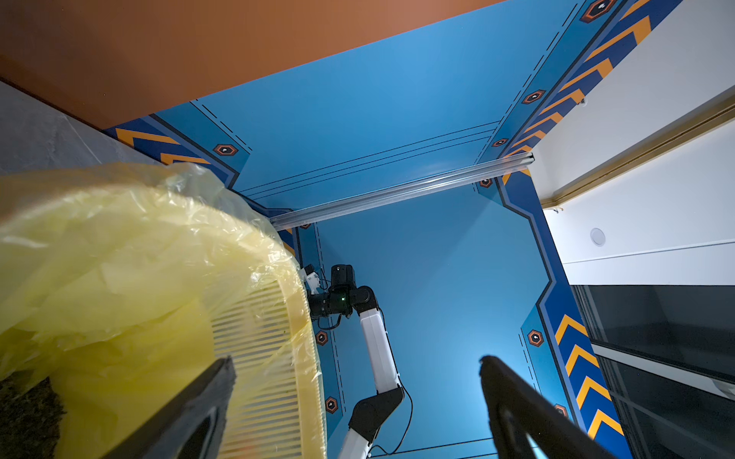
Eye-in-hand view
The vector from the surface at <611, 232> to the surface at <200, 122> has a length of 102.2 inches.
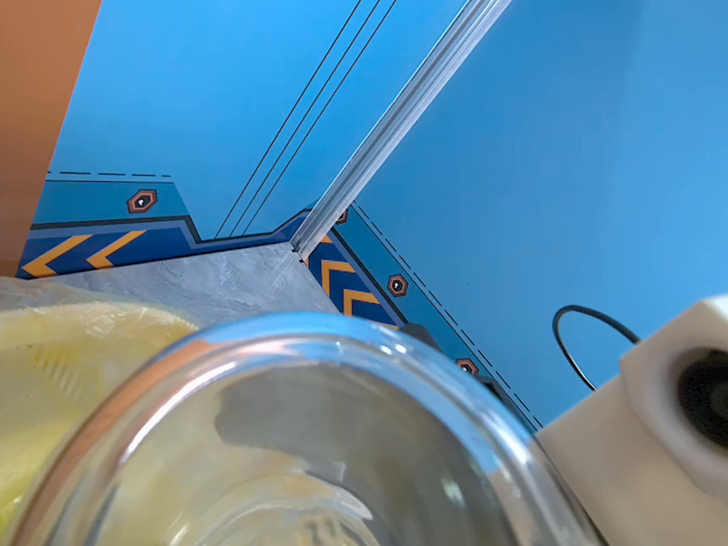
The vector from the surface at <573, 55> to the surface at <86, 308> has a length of 30.0 inches.
